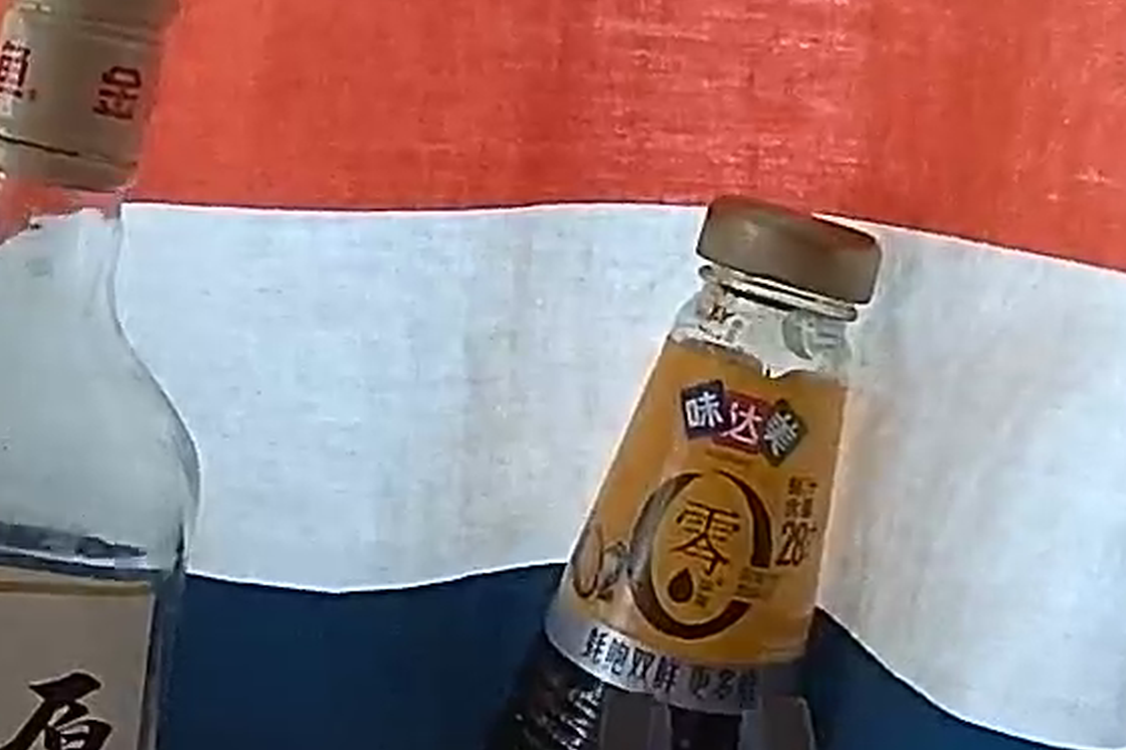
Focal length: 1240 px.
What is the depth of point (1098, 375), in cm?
18.4
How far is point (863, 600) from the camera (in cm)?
21.9
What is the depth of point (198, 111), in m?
0.21
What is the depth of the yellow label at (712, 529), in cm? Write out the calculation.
True span ≈ 4.1 cm
Edges: (597, 497), (817, 559)
Apparent span = √((817 − 597)² + (559 − 497)²) = 229 px
Distance = focal length × true span ÷ apparent span = 1240 × 4.1 ÷ 229 = 22.2 cm
